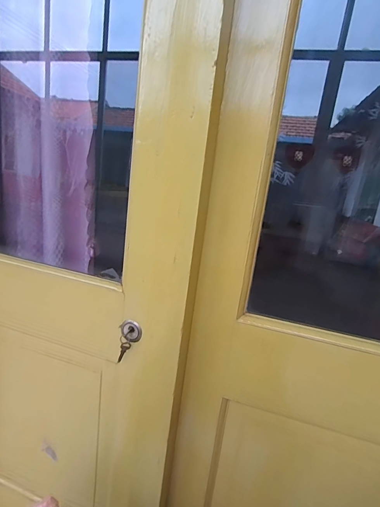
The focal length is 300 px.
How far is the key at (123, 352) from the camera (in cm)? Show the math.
Opposite edges: (130, 344), (117, 363)
Real span ≈ 4.6 cm
Apparent span = sqrt((130 - 117)^2 + (363 - 344)^2) = 23 px
Distance from the camera = focal length * real span / apparent span = 300 * 4.6 / 23 = 60.0 cm
